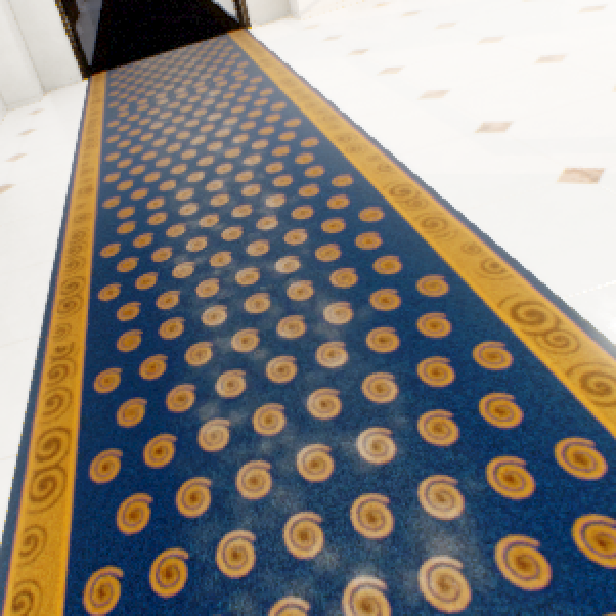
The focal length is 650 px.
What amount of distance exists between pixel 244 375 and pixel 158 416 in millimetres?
329

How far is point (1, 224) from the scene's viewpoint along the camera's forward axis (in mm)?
3970

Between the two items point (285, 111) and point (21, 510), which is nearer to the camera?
point (21, 510)

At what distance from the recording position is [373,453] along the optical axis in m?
1.93

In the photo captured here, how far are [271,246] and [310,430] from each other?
1200 mm

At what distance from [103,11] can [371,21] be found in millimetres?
8215

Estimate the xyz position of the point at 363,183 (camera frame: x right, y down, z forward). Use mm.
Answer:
(251, -640, 3390)

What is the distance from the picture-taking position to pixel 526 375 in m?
2.09

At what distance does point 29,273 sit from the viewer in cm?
330

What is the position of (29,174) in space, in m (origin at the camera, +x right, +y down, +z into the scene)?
(-2.15, -1.02, 4.69)

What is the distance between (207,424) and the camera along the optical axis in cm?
212

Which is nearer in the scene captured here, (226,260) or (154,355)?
(154,355)

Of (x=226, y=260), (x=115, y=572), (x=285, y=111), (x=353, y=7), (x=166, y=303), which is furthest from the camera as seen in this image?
(x=353, y=7)

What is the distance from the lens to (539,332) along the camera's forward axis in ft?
7.34

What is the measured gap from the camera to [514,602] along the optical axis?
153cm

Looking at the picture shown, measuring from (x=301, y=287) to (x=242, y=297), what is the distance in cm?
25

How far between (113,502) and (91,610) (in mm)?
339

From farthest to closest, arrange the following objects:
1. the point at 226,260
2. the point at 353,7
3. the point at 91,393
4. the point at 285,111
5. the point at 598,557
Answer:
the point at 353,7 > the point at 285,111 > the point at 226,260 > the point at 91,393 > the point at 598,557

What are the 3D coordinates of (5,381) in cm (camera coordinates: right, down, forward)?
(-125, 30, 252)

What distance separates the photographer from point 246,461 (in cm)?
197

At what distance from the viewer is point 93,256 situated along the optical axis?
329cm

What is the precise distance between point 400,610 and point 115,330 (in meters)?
1.62

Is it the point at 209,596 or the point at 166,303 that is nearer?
the point at 209,596
